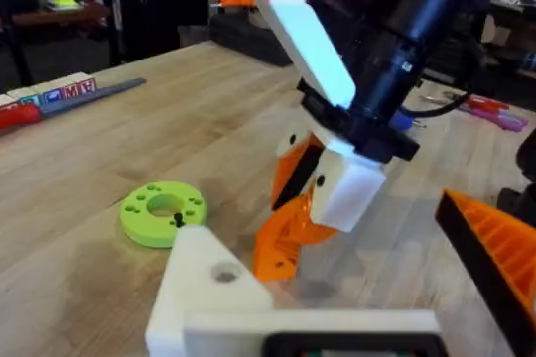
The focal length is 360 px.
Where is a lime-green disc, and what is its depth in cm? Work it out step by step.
Pixel: (161, 199)
Endpoints: (128, 235), (195, 189)
Size in the image = √((195 − 128)² + (235 − 189)²) = 81 px
Actual size ≈ 8.8 cm
Depth = focal length × actual size / size in the image = 360 × 8.8 / 81 = 39.1 cm
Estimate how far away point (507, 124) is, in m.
0.695
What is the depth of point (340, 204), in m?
0.265
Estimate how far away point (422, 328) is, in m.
0.085
